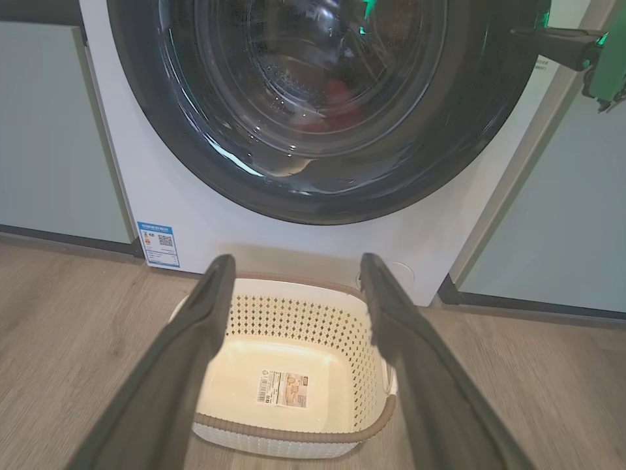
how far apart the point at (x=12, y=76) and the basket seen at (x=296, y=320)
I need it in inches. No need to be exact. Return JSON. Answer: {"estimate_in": 23}
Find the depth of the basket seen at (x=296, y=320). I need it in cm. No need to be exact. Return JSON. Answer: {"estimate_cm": 57}
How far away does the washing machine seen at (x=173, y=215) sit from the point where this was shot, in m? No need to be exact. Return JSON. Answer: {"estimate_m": 0.58}
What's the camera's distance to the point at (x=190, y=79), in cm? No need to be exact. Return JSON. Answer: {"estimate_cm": 42}
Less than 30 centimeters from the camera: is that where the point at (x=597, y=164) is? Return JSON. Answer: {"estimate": false}
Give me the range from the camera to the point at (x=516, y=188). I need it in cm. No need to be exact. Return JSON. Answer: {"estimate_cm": 49}
